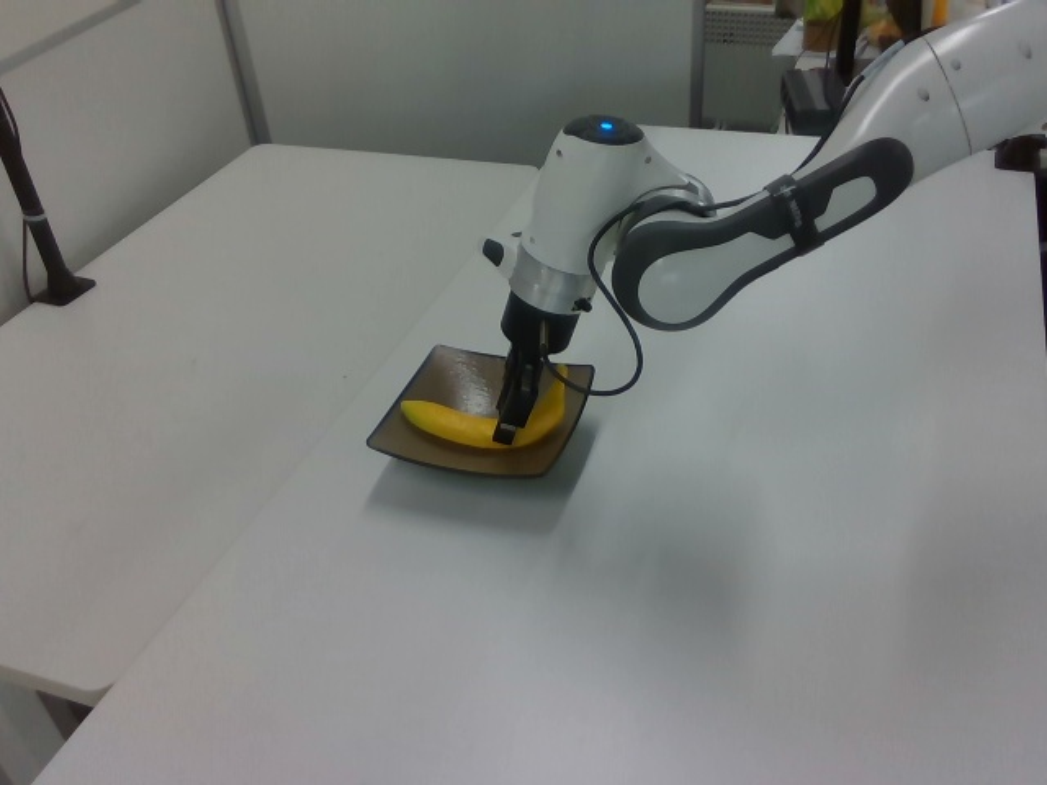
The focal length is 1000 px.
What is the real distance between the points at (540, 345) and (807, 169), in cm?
30.8
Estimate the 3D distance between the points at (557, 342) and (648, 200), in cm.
17.5
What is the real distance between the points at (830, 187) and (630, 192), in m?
0.180
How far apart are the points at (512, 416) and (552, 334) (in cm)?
10.1
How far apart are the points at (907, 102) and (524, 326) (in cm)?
39.5
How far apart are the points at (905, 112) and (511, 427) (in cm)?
48.4
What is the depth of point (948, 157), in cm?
83.5
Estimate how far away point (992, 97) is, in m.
0.802
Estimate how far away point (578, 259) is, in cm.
92.9
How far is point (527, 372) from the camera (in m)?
1.007
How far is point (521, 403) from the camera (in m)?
1.002
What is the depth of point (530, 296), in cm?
95.7
